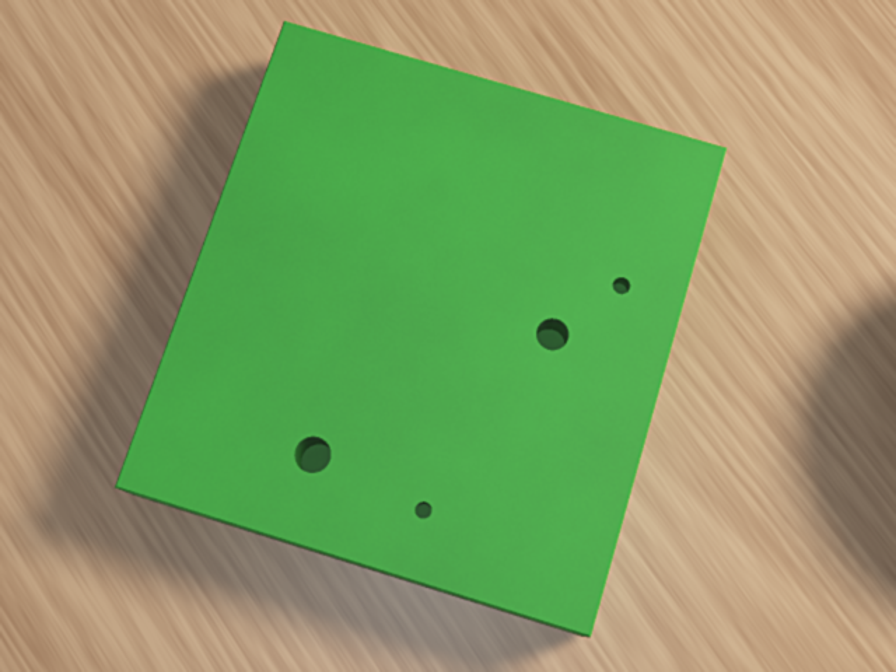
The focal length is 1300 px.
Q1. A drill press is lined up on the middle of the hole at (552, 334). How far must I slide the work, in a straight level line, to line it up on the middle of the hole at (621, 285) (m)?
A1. 0.021

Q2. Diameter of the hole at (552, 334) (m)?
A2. 0.008

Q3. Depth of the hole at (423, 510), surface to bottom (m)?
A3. 0.007

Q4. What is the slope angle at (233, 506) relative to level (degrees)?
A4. 0

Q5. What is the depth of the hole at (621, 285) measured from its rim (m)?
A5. 0.006

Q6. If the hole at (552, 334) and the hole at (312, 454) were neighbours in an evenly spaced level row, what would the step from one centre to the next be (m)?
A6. 0.065

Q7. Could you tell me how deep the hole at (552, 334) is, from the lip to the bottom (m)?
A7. 0.013

